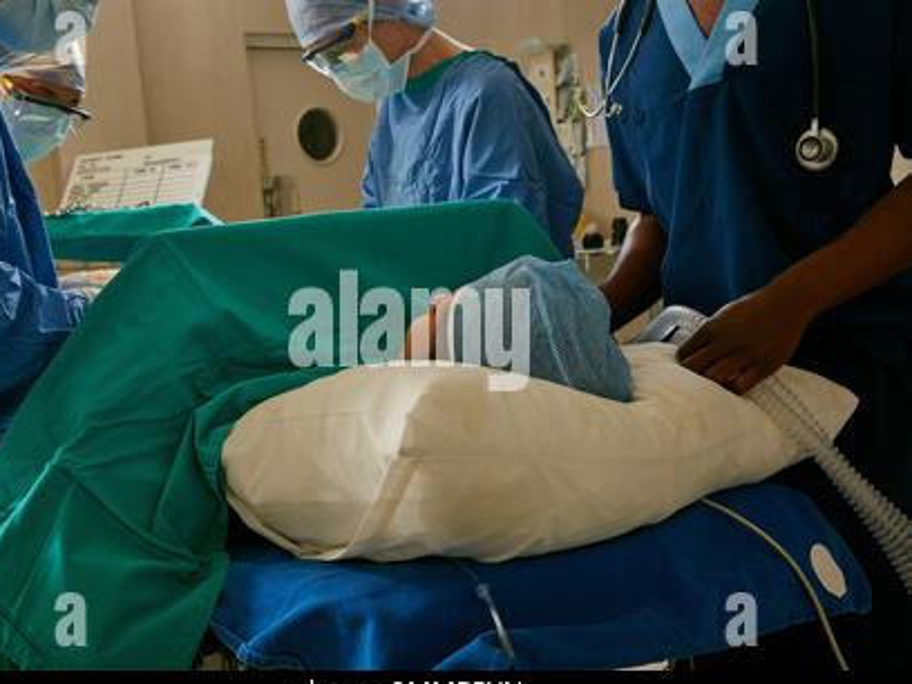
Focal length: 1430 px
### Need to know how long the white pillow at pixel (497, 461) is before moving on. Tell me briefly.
0.65m end to end.

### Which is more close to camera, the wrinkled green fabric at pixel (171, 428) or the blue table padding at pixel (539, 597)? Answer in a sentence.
I'd say the blue table padding.

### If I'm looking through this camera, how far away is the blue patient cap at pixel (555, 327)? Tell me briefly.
About 1.62m from the camera.

